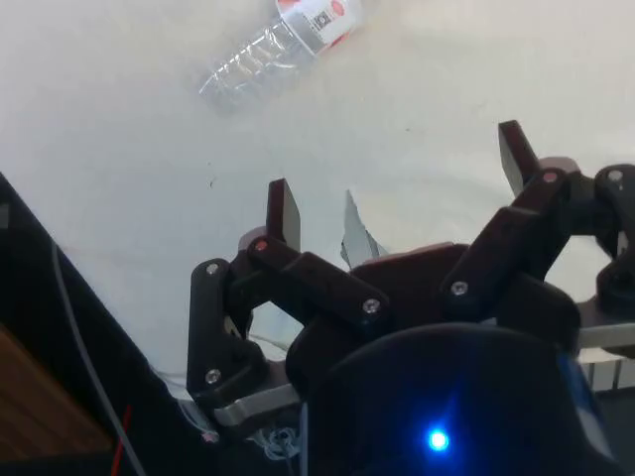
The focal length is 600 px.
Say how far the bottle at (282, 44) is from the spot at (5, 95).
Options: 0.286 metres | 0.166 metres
0.286 metres
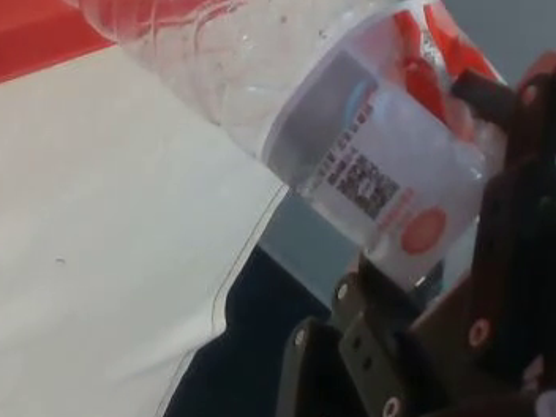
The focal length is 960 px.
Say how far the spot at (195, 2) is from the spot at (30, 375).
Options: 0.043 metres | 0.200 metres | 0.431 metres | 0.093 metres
0.431 metres
